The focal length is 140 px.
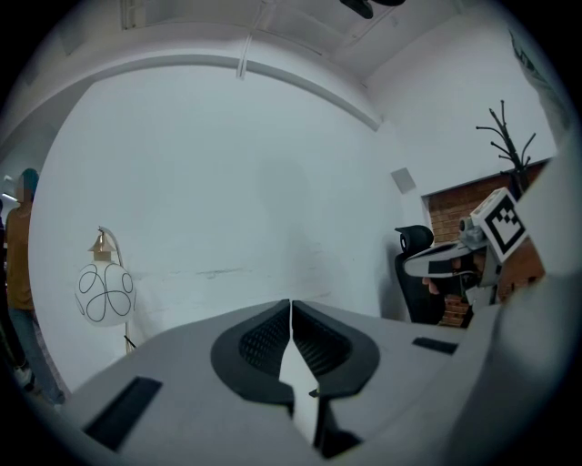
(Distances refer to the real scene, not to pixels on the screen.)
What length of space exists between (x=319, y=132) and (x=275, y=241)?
66.2 cm

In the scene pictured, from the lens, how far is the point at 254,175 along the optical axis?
0.468 m

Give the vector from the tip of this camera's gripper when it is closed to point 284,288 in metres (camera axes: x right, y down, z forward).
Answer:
(-0.031, 0.142, 0.350)

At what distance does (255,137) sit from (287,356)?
81.4 centimetres

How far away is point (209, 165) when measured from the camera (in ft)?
1.320

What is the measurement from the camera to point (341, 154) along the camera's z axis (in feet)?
2.345

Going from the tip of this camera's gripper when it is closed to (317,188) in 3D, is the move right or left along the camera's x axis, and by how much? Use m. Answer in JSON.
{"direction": "right", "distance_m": 0.112}

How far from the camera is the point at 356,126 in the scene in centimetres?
89.2

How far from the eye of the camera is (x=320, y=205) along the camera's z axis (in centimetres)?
58.2

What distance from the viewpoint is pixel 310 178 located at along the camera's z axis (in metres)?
0.579

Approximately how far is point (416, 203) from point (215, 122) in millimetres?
1518

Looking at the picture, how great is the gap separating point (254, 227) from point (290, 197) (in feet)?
0.606

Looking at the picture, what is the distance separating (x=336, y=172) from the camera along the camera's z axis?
0.663 metres

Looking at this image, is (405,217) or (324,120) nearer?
(324,120)

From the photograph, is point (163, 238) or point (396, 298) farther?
point (396, 298)

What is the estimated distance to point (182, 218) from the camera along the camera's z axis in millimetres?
351

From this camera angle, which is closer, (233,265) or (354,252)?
(233,265)

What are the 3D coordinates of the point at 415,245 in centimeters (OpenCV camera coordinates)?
(70.8, 7.5, 62.5)

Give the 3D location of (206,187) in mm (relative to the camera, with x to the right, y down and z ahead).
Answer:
(-271, -146, 393)

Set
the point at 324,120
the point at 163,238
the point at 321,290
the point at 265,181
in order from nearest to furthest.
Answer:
the point at 163,238, the point at 265,181, the point at 321,290, the point at 324,120

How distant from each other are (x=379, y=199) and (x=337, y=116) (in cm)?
68.2

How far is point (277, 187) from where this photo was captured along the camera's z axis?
50.3 cm

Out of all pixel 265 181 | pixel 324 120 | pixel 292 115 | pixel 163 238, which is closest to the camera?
pixel 163 238

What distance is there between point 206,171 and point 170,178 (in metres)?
0.123

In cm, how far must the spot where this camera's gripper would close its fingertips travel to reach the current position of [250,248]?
35.0

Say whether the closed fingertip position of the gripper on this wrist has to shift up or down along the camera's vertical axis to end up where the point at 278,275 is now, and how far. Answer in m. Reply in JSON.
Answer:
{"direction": "down", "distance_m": 0.095}

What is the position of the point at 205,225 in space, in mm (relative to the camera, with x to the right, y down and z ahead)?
(-259, -21, 381)
